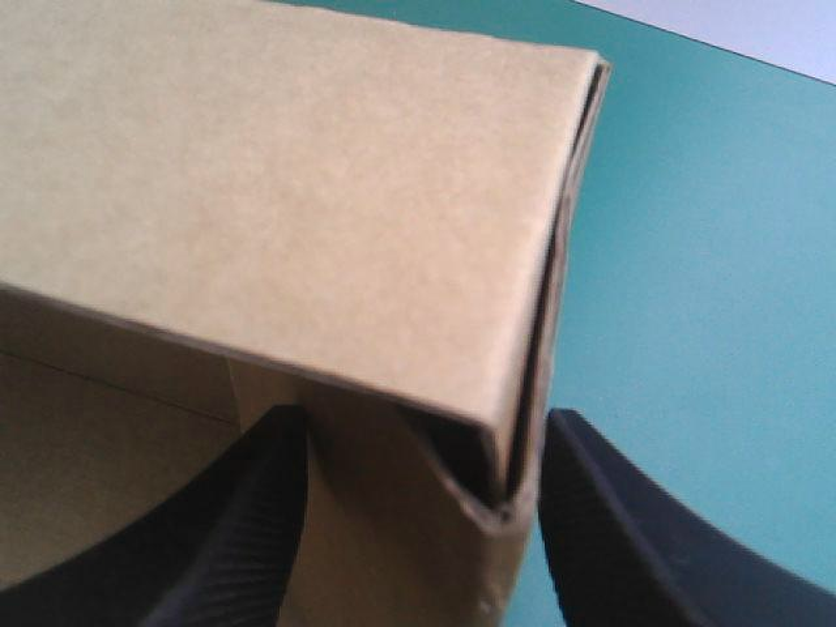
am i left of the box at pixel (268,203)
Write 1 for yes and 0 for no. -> 0
